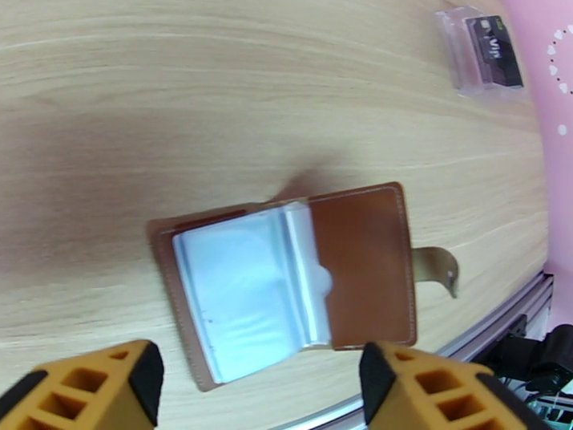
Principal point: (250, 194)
**Find the displacement vector from the gripper fingertips to the dark credit card, in mm, with components along the camera axes, x right, y down, z forward.**
(279, -239, 204)

